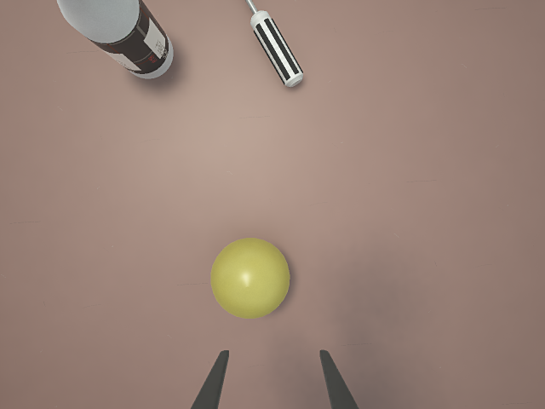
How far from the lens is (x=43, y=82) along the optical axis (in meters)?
0.331

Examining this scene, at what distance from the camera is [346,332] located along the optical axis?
345mm

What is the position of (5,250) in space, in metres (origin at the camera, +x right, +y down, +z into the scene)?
(-0.249, 0.043, 0.340)

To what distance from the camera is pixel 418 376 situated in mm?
348

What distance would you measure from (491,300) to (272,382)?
22.2 centimetres

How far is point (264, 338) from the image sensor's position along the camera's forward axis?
0.345 meters

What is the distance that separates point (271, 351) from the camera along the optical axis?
346 mm

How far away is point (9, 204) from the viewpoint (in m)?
0.337

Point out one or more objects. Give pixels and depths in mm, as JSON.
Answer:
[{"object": "ball", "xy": [249, 278], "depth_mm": 275}, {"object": "screwdriver", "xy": [275, 47], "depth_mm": 311}, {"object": "bottle", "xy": [123, 33], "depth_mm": 241}]

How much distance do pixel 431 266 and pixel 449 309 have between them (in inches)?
1.78

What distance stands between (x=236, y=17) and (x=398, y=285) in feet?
0.945

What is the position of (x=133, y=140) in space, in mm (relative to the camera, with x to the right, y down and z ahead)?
(-128, -59, 334)

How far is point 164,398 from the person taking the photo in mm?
349

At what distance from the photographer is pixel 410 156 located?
335 millimetres

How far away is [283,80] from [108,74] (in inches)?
6.28
